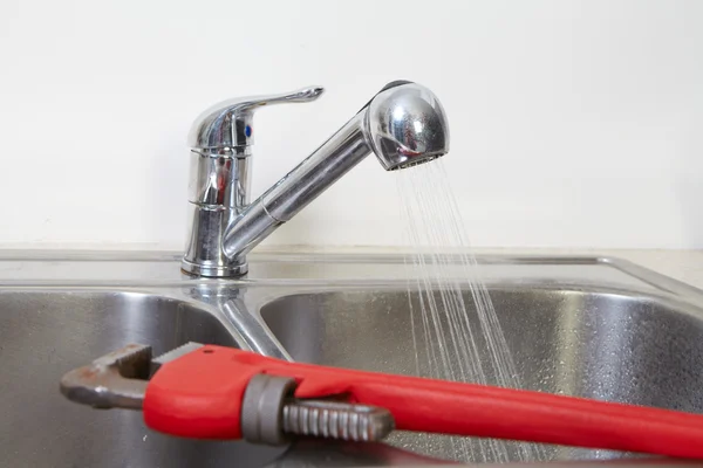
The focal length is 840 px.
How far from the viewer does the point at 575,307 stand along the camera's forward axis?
88cm

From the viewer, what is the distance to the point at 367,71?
0.96 metres

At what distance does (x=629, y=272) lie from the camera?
943 mm

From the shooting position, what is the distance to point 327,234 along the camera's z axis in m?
0.99

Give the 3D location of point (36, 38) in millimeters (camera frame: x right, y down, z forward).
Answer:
(-334, -208, 896)

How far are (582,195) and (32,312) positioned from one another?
64cm

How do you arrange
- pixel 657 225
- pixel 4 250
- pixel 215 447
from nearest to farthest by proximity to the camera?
pixel 215 447 → pixel 4 250 → pixel 657 225

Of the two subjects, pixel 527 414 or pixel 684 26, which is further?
pixel 684 26

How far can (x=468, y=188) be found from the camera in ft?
3.29

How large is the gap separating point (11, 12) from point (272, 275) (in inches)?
15.5

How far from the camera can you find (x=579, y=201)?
3.39ft

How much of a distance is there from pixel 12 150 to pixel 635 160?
73cm

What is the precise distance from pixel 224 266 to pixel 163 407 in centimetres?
42

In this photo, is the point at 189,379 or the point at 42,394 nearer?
the point at 189,379

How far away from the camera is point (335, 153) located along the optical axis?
0.73 metres

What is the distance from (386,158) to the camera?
0.67 m

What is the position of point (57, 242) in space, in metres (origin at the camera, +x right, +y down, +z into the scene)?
(-0.32, 0.01, 0.93)

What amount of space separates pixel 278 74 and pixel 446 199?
236 mm

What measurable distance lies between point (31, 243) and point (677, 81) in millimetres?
786

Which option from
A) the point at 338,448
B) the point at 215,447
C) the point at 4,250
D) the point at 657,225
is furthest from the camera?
the point at 657,225

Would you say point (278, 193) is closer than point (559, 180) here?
Yes

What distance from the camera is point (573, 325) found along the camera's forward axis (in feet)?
2.86

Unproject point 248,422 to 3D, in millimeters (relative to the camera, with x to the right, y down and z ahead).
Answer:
(-49, 90, 399)
